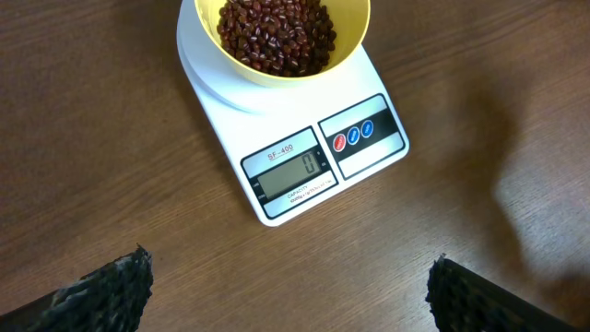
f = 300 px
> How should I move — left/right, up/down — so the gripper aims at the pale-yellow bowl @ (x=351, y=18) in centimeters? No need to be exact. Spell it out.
Right by four centimetres, then up by seven centimetres
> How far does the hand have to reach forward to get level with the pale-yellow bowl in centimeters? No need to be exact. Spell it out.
Eighteen centimetres
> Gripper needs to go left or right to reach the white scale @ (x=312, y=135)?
Right
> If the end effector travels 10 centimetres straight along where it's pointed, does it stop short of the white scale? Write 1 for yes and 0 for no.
1
